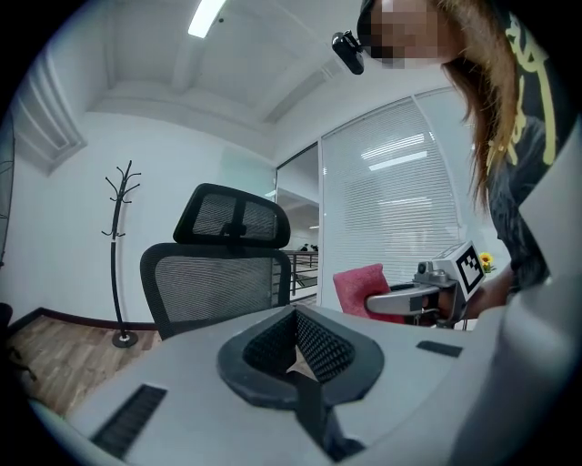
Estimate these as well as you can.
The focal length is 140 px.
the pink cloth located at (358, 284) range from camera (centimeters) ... 18
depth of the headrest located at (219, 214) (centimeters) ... 37
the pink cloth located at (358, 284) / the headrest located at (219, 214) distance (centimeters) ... 38
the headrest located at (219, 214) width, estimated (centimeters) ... 17
